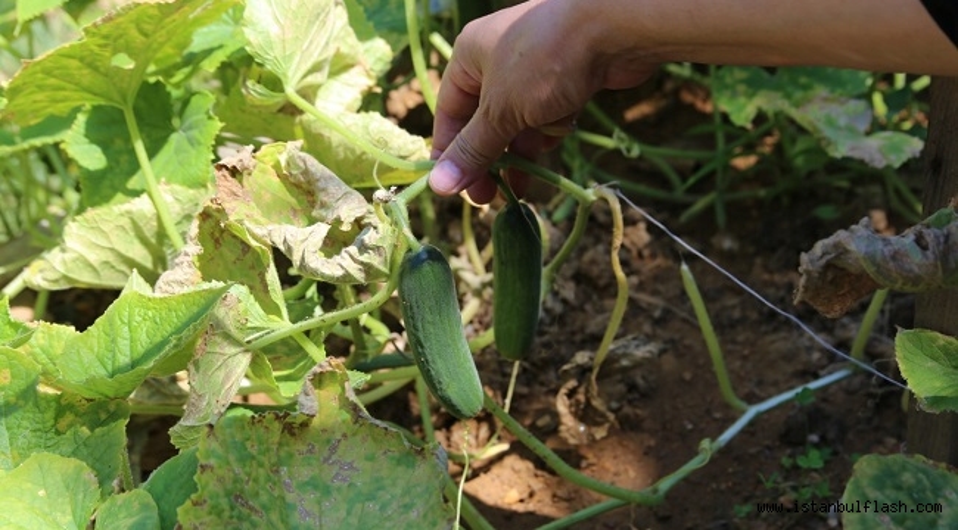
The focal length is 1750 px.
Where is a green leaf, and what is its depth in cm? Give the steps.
Location: (815, 109)
Opposite edges: (715, 74), (920, 147)
Apparent span = √((920 - 715)² + (147 - 74)²) = 218 px
Physical span ≈ 15.6 cm
Depth = focal length · physical span / apparent span = 1750 · 15.6 / 218 = 125.2 cm
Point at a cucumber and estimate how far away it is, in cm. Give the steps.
Location: (438, 331)
Opposite edges: (414, 251), (463, 418)
Apparent span = √((463 - 414)² + (418 - 251)²) = 174 px
Physical span ≈ 9.3 cm
Depth = focal length · physical span / apparent span = 1750 · 9.3 / 174 = 93.5 cm
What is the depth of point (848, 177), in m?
1.331
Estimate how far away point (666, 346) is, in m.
1.221
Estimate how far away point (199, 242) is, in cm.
101.1
